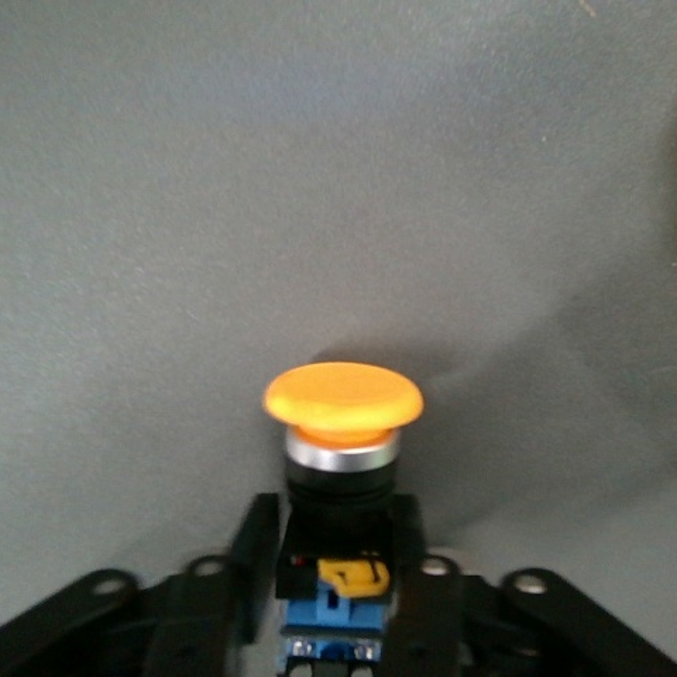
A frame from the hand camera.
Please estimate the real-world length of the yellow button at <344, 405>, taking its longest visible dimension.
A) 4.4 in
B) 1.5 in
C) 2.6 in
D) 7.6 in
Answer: B) 1.5 in
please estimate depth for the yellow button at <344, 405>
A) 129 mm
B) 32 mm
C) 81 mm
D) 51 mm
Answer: A) 129 mm
